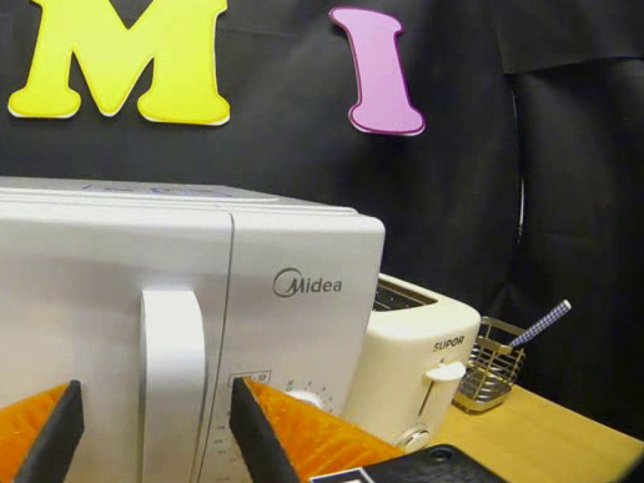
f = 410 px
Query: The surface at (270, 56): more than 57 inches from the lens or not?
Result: nope
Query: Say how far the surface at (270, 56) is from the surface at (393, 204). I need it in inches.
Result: 14.1
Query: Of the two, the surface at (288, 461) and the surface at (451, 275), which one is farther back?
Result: surface at (451, 275)
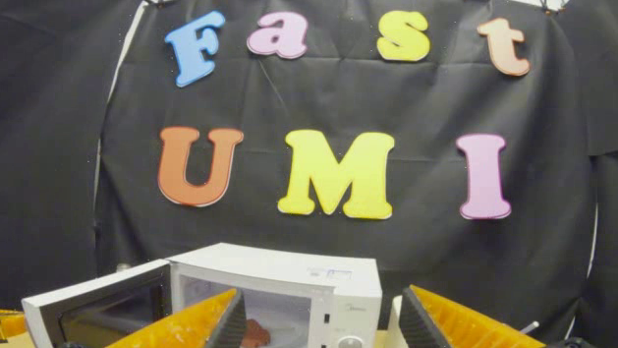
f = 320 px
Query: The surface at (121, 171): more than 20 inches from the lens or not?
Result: yep
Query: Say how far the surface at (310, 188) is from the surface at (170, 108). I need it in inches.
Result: 25.9
